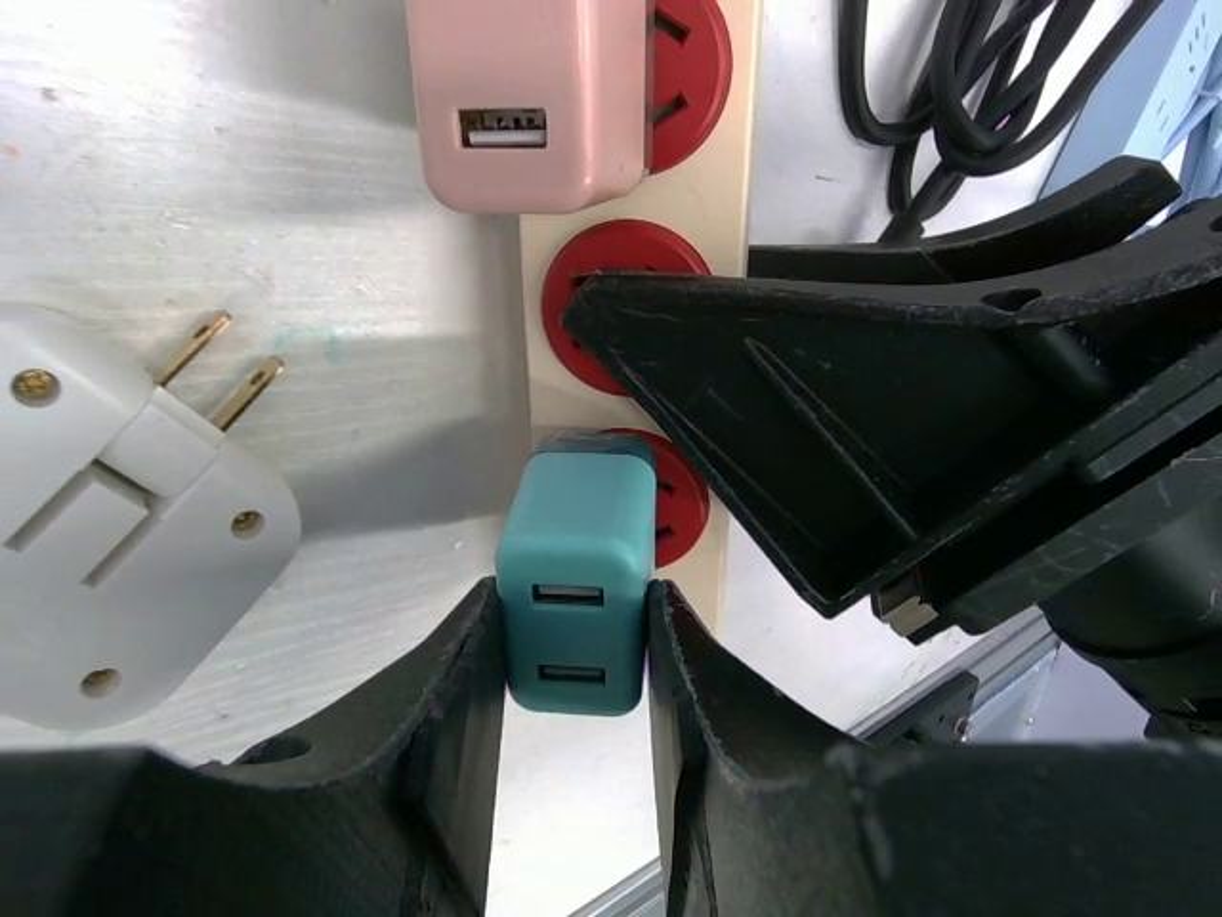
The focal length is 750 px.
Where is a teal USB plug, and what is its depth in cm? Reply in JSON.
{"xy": [575, 554], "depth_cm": 12.8}
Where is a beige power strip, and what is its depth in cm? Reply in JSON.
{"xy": [697, 199], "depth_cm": 14.7}
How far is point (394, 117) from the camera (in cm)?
14.4
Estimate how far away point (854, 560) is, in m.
0.15
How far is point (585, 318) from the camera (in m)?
0.15
